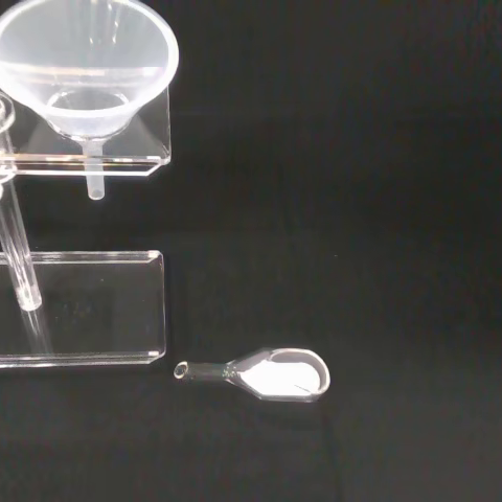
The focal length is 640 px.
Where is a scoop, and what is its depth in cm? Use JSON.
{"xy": [274, 373], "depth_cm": 44.9}
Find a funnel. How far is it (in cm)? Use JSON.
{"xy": [81, 62], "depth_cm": 33.4}
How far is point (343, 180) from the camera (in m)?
0.585
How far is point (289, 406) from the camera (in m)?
0.441
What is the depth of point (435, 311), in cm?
49.9
